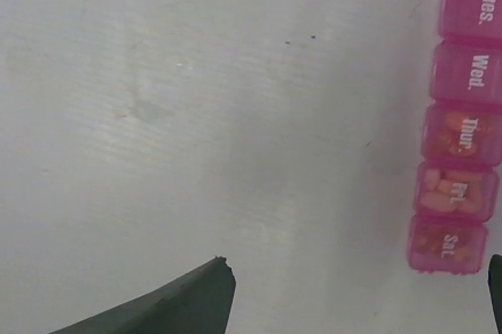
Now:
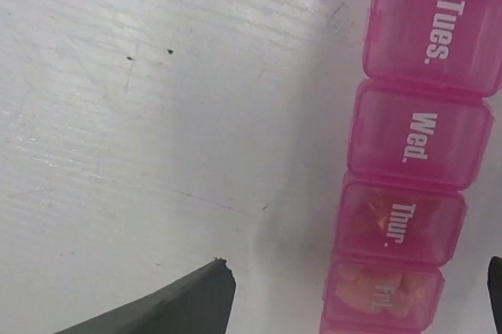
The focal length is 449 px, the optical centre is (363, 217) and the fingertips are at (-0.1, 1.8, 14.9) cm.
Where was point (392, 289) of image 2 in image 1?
[465, 186]
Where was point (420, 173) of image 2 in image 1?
[479, 96]
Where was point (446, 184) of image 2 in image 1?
[496, 104]
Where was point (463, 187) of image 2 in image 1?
out of view
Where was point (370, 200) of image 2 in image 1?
[447, 119]
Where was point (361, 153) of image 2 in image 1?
[441, 84]
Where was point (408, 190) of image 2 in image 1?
[472, 110]
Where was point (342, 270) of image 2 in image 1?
[427, 175]
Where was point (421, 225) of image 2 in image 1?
[481, 136]
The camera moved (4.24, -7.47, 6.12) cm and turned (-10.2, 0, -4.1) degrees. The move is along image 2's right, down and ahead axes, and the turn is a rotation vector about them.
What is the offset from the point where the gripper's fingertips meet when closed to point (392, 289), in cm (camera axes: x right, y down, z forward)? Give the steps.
In image 1: (465, 186)
Lens distortion: small
With the camera's turn undone = (465, 186) rotated by (10.2, 0, 4.1) degrees = (473, 112)
Parallax in y = 112 - 289 = -177 px
Pixels from centre = 112 - 217 = -105 px
Depth = (focal length * move down - pixels from centre * move ahead) / parallax = (449 * (-7.47) - (-105) * 6.12) / (-177) = (-3354.03 - (-642.6)) / (-177) = -2711.43 / (-177) = 15.3 cm
Right of the camera = (x - centre x) * depth / focal length = (392 - 363) * 15.3 / 449 = 1.0 cm
Down from the camera = (y - centre y) * depth / focal length = (289 - 217) * 15.3 / 449 = 2.5 cm
From the fingertips = (right, down, depth) - fingertips = (1.0, 2.5, 15.3) - (-0.1, 1.8, 14.9) = (1.1, 0.7, 0.4) cm
Would the fingertips close on that exact spot? yes
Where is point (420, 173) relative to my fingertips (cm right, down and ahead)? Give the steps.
In image 1: (479, 96)
Lens distortion: small
With the camera's turn undone = (479, 96) rotated by (10.2, 0, 4.1) degrees = (499, 15)
Parallax in y = 15 - 173 = -158 px
Pixels from centre = 15 - 217 = -202 px
Depth = (focal length * move down - pixels from centre * move ahead) / parallax = (449 * (-7.47) - (-202) * 6.12) / (-158) = (-3354.03 - (-1236.24)) / (-158) = -2117.79 / (-158) = 13.4 cm
Right of the camera = (x - centre x) * depth / focal length = (420 - 363) * 13.4 / 449 = 1.7 cm
Down from the camera = (y - centre y) * depth / focal length = (173 - 217) * 13.4 / 449 = -1.3 cm
From the fingertips = (right, down, depth) - fingertips = (1.7, -1.3, 13.4) - (-0.1, 1.8, 14.9) = (1.8, -3.1, -1.5) cm
Would the fingertips close on that exact spot? no
